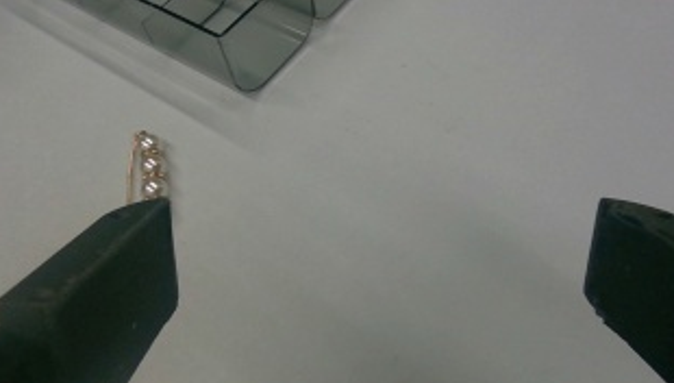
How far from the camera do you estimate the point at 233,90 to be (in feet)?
0.78

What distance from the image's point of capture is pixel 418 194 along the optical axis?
20.0cm

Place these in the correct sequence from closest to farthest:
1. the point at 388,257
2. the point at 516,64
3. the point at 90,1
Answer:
1. the point at 388,257
2. the point at 516,64
3. the point at 90,1

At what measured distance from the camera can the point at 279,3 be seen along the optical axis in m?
0.21

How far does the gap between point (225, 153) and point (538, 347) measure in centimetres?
15.2

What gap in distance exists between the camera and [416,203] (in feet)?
0.65

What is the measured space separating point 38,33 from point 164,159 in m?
0.13

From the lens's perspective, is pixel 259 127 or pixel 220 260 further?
pixel 259 127

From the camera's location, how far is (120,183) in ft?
0.70

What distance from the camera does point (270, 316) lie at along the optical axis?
0.586ft

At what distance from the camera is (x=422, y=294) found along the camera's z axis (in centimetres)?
17.8

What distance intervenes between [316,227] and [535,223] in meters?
0.09

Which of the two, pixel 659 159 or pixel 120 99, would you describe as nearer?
pixel 659 159

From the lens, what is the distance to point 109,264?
2.80 inches

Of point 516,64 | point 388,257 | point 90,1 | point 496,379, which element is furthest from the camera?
point 90,1

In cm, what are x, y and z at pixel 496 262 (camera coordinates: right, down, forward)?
(6.2, 2.7, 18.3)

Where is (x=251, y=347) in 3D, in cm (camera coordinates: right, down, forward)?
(-3.2, 5.7, 17.4)

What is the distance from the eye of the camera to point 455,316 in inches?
6.83

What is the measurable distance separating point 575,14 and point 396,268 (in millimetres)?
171

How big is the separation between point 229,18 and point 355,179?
0.416 ft

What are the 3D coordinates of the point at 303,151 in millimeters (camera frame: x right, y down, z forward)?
(-15, -18, 216)

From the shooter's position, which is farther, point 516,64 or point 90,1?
point 90,1
